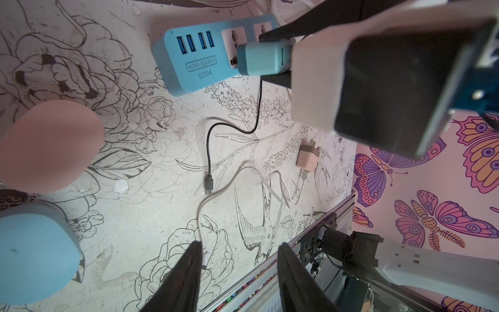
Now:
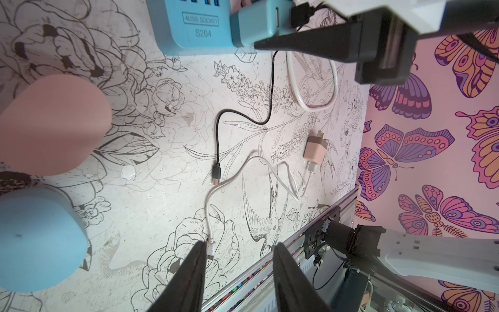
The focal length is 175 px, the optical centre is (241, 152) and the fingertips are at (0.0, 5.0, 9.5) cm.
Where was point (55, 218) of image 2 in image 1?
[49, 232]
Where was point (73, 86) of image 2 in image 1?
[68, 110]
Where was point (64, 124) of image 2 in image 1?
[61, 143]
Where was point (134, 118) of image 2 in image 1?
[127, 134]
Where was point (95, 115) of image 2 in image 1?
[89, 134]
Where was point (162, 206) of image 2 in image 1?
[154, 218]
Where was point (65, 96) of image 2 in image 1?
[61, 119]
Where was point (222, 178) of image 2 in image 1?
[214, 188]
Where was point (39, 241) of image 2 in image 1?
[34, 255]
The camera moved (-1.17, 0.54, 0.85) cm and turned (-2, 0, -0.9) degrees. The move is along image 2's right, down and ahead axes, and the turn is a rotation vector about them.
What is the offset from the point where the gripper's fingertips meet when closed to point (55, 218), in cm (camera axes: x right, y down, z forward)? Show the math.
Same point in image 1: (49, 232)
Lens distortion: small
With the camera's turn undone = (49, 232) rotated by (2, 0, 0.9) degrees = (51, 222)
Parallax in x = 51 - 55 = -4 px, too small to triangulate
Depth by eye ≈ 10.7 cm
Right of the camera ≈ -11.4 cm
Down from the camera ≈ 3.8 cm
Offset = (right, down, depth) - fingertips = (-11.4, 3.8, 10.7) - (0.0, 5.0, 9.5) = (-11.4, -1.2, 1.2) cm
If I closed now, would that point be between the fingertips? no
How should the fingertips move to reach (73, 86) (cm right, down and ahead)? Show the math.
Same point in image 1: (68, 110)
Lens distortion: small, but non-square pixels can throw off triangulation
Depth by eye ≈ 10.5 cm
Right of the camera ≈ -10.1 cm
Down from the camera ≈ -3.7 cm
Offset = (right, down, depth) - fingertips = (-10.1, -3.7, 10.5) - (0.0, 5.0, 9.5) = (-10.1, -8.7, 1.0) cm
If I closed now, would that point be between the fingertips? no
